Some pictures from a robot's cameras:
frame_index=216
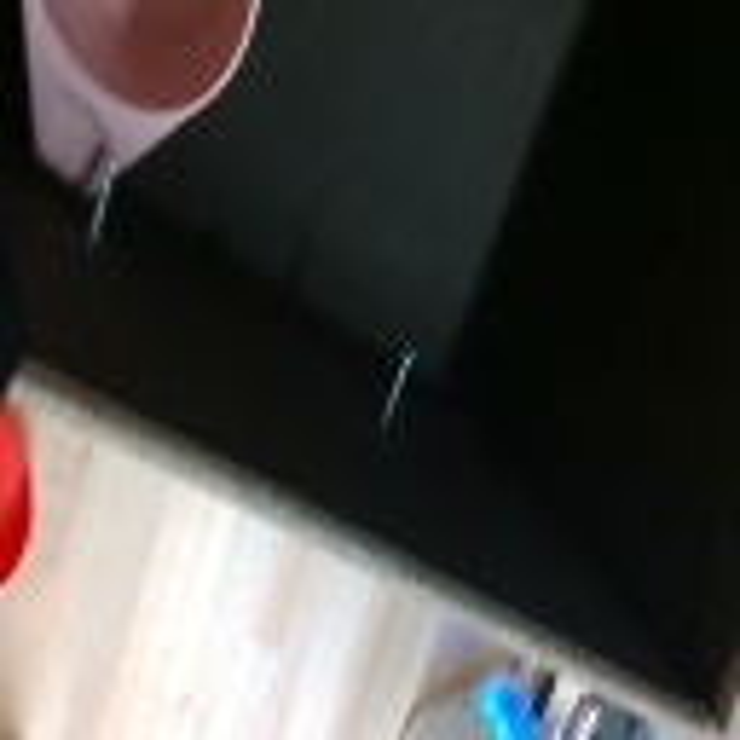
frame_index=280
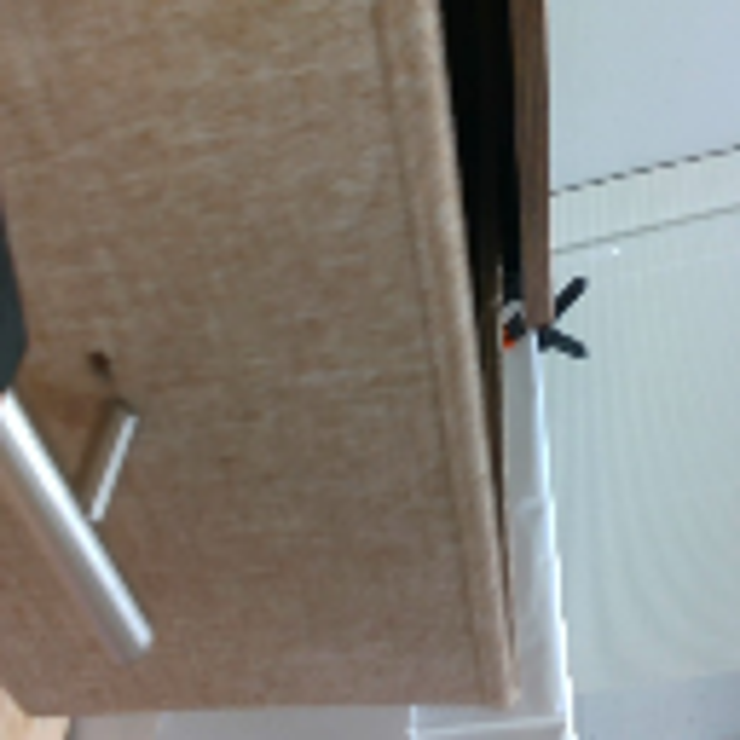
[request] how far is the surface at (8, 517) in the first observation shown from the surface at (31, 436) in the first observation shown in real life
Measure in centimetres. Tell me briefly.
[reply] 5.1 cm
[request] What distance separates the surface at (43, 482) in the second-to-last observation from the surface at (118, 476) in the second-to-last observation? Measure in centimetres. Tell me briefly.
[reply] Around 5.9 cm.
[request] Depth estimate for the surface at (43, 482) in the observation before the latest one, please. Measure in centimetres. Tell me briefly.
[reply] 60.2 cm from the camera.
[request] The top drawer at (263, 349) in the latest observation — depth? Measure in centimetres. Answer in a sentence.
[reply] Its depth is about 17.6 cm.
